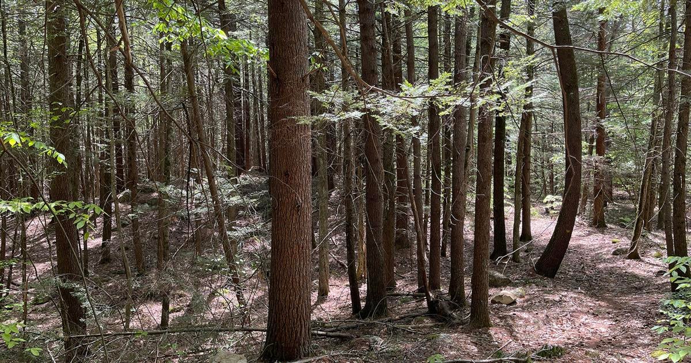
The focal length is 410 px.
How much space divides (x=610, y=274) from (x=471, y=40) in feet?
29.0

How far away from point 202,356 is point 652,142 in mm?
9526

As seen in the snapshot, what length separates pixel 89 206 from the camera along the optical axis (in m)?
4.29

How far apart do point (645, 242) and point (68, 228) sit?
1566cm

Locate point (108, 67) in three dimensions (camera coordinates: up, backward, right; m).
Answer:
(1.53, -5.50, -3.19)

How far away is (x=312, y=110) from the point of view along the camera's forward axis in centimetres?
1264

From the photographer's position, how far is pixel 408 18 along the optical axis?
30.7 ft

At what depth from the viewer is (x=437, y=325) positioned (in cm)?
759

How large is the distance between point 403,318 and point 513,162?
1718 cm

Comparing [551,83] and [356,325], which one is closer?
[356,325]

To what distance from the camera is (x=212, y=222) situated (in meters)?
8.02

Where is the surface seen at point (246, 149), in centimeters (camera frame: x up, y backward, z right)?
(174, -2222, -536)

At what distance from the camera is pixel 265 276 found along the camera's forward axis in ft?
17.5

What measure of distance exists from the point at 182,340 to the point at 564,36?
35.2ft

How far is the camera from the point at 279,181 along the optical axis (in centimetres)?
478

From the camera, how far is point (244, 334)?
6082mm

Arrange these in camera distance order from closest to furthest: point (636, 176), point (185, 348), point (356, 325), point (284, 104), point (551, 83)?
point (284, 104) < point (185, 348) < point (356, 325) < point (636, 176) < point (551, 83)

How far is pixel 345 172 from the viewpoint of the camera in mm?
9516

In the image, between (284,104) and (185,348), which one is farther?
(185,348)

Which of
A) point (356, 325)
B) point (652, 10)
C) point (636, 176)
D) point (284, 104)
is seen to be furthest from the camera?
point (636, 176)

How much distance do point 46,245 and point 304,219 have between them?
15.8 m

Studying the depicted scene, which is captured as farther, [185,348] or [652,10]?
[652,10]

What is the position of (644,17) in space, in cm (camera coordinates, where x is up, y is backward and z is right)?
(389, -973, 711)
